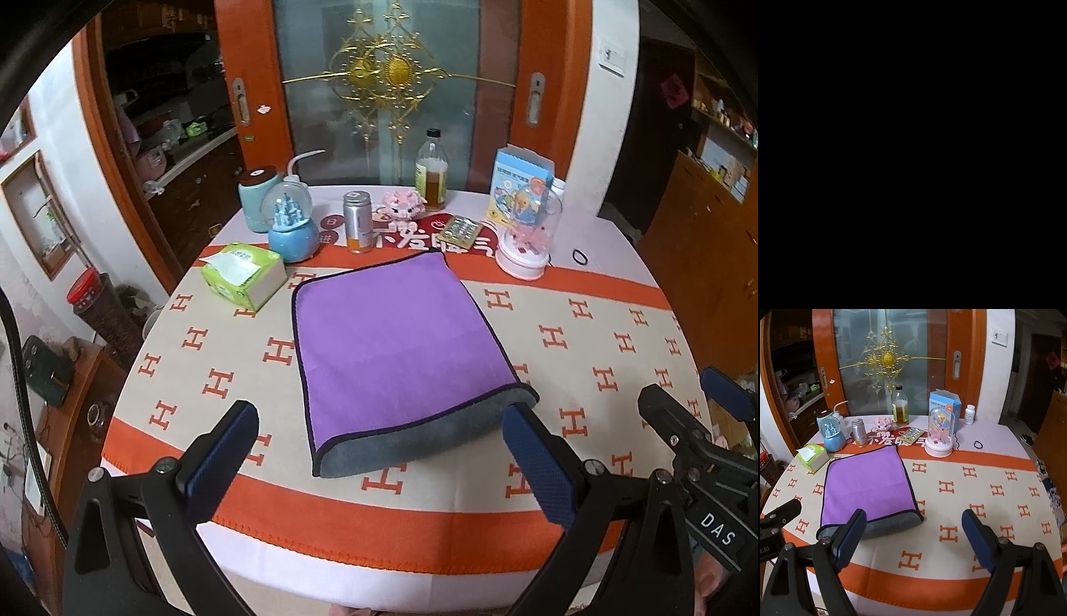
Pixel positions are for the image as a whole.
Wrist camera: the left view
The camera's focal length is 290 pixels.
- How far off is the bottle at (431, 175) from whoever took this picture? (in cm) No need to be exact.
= 58
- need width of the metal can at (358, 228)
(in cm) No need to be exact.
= 5
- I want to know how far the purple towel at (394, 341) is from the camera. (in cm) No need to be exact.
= 42
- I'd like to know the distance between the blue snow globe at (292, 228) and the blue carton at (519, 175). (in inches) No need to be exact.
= 19
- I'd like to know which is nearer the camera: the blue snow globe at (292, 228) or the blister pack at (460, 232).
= blue snow globe
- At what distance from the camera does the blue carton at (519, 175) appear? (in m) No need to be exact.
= 0.51
